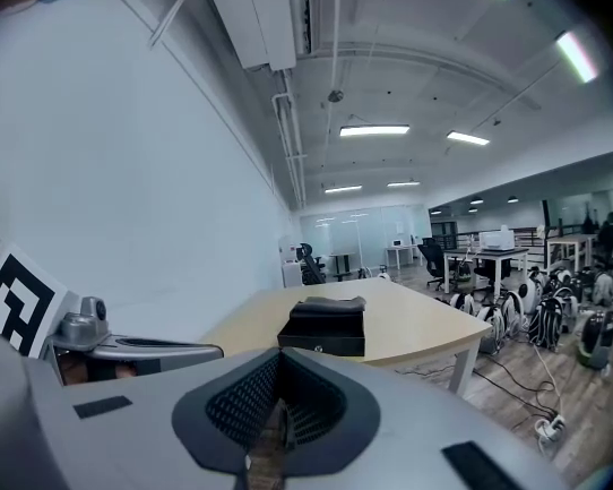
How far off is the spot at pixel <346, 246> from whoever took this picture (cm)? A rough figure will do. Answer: Roughly 493 cm
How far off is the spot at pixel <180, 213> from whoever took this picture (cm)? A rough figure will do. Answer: Roughly 59 cm
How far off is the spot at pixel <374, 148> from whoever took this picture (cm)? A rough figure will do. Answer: Roughly 428 cm
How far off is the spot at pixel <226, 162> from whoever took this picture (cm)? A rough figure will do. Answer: Roughly 116 cm
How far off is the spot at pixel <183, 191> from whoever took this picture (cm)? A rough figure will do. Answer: Roughly 63 cm
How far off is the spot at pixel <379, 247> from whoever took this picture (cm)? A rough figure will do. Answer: Roughly 490 cm
